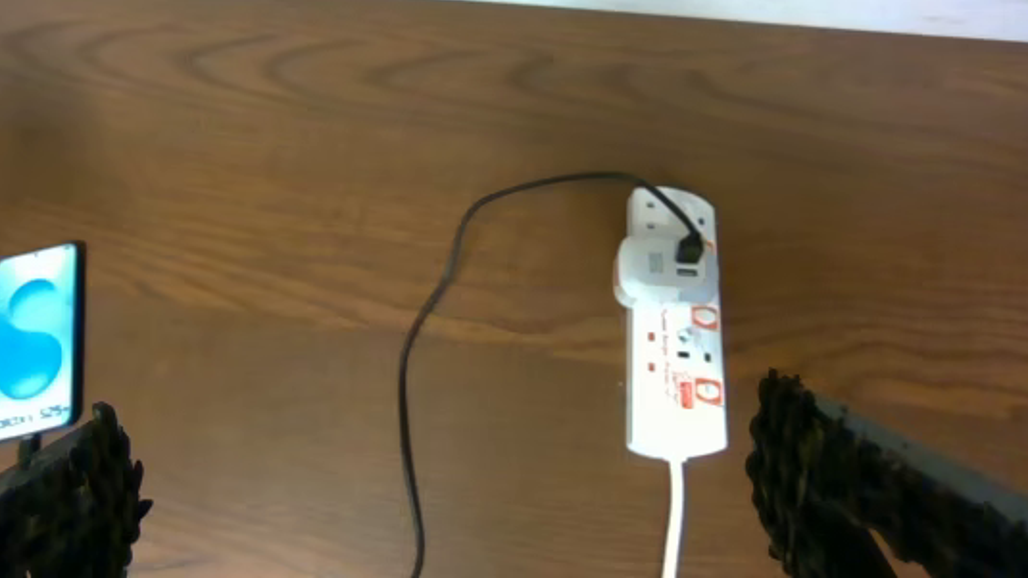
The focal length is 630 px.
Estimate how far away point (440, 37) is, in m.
0.621
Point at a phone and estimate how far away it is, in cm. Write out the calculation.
Location: (35, 340)
Opposite edges: (30, 432), (38, 250)
Span in the image = sqrt((38 - 30)^2 + (432 - 250)^2) = 182 px
True span: about 15.4 cm
Depth = focal length * true span / span in the image = 630 * 15.4 / 182 = 53.3 cm
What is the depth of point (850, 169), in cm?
53.3
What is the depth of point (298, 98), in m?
0.601
